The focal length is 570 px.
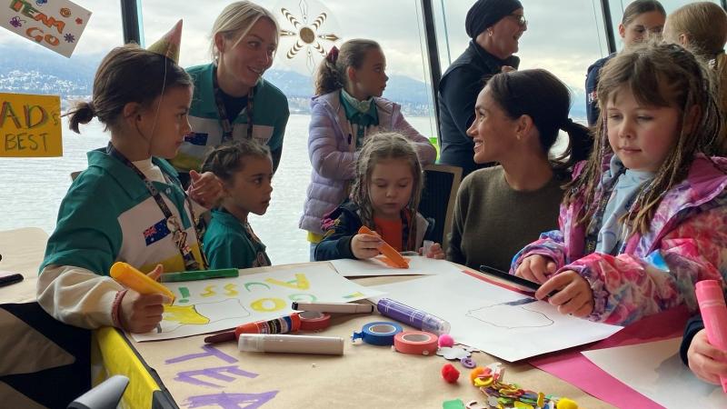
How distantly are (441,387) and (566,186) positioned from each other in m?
0.77

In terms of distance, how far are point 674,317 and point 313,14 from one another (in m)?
2.18

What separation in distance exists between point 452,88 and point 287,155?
1.52 m

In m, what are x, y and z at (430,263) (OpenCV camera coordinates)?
(0.15, 0.13, 1.28)

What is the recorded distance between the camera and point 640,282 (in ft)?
2.69

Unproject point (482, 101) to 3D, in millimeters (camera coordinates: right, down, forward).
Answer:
(324, -282, 1558)

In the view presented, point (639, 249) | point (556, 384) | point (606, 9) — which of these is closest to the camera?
point (556, 384)

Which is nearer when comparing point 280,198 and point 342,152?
point 342,152

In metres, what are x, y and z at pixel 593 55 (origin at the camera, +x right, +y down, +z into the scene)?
(1.76, -1.13, 4.35)

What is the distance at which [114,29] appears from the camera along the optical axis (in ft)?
8.49

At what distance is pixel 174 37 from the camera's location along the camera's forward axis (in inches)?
48.7

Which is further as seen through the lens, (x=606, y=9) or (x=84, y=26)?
(x=606, y=9)

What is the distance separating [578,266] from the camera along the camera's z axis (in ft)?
2.68

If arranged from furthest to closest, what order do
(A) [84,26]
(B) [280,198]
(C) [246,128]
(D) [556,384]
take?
(B) [280,198]
(C) [246,128]
(A) [84,26]
(D) [556,384]

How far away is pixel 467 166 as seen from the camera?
2.26 meters

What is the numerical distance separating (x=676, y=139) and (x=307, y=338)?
71cm

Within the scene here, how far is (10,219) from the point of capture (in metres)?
2.60

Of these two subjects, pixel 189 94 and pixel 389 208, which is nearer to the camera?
pixel 189 94

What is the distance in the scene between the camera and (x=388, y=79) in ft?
7.89

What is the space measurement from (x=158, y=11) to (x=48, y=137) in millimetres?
1443

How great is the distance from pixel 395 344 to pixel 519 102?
94cm

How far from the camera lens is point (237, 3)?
1864 millimetres

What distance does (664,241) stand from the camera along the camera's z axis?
889 mm
